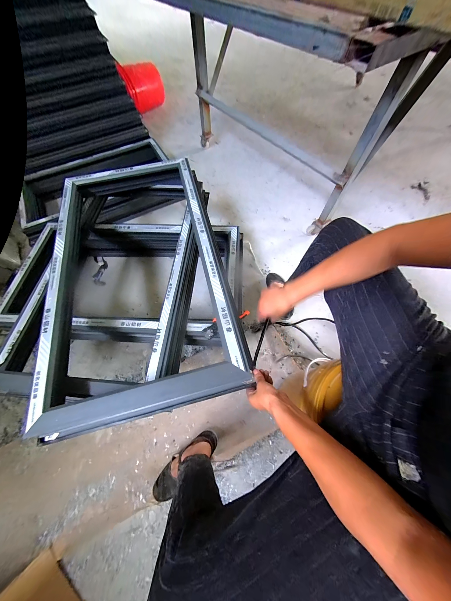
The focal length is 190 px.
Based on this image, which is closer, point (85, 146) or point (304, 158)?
point (304, 158)

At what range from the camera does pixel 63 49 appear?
959mm

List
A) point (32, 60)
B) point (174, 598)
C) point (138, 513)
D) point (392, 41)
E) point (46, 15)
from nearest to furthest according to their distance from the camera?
point (174, 598) < point (392, 41) < point (138, 513) < point (46, 15) < point (32, 60)

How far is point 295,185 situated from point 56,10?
1.389 meters

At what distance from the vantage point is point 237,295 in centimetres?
72.7

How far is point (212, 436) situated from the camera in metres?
0.659

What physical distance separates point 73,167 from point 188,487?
5.788ft

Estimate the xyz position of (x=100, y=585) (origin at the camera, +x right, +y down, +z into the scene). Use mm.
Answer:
(-370, 843, 567)

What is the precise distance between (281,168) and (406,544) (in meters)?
1.710

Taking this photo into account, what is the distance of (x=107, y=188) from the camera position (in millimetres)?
807

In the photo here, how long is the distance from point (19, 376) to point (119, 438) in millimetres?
385

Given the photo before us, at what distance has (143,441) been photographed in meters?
0.702

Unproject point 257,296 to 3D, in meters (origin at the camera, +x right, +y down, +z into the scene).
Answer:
(0.159, -0.018, 0.965)

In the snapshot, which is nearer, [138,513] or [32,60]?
[138,513]

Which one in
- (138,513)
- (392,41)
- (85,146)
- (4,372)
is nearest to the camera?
(392,41)

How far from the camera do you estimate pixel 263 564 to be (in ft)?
0.829

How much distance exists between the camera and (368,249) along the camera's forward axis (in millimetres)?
359

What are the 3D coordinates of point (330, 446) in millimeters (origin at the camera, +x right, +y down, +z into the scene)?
(170, 235, 309)

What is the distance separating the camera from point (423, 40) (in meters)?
0.439

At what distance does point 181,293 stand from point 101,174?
577mm

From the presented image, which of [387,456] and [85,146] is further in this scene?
[85,146]

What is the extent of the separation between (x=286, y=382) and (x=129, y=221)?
3.975 feet

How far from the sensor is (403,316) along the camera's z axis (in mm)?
376
